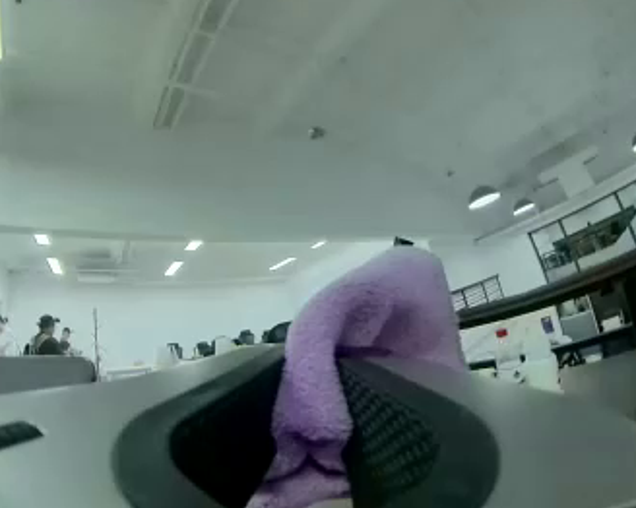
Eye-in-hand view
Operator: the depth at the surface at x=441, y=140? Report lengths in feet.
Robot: 13.7 feet or so.
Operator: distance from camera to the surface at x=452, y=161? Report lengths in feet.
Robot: It's roughly 15.5 feet from the lens.
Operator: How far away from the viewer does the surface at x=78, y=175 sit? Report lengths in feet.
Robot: Looks like 7.1 feet.
